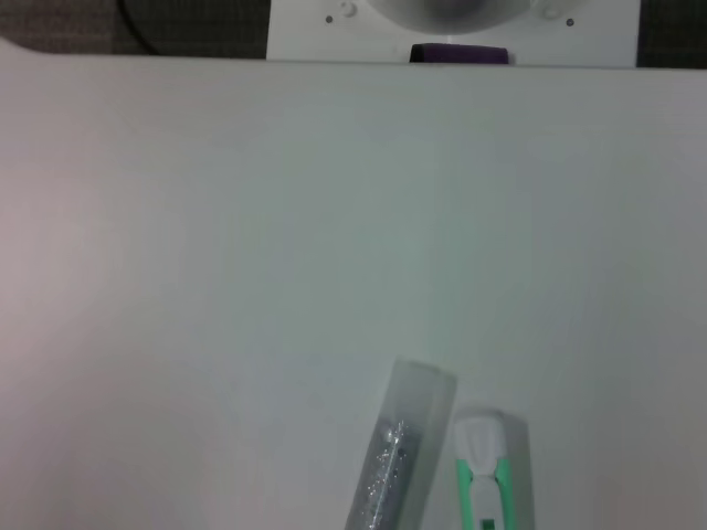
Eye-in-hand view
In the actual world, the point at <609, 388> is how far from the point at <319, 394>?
3.6 inches
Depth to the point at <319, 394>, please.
8.8 inches
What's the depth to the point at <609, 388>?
8.2 inches
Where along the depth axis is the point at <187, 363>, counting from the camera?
9.1 inches
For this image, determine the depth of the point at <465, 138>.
8.7 inches
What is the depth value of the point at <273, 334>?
8.9 inches
